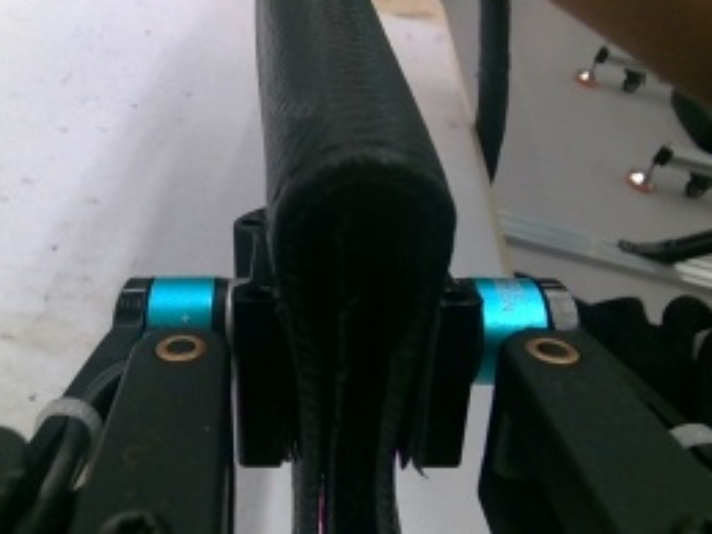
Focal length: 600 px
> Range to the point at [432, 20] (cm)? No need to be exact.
49cm, roughly.
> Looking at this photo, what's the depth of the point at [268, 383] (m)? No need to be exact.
It's about 0.09m away.
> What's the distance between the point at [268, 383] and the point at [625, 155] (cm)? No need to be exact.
Roughly 192cm.
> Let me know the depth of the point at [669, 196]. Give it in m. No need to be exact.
1.71m or so.
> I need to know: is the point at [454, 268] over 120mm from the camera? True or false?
true
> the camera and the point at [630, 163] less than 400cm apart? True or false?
true
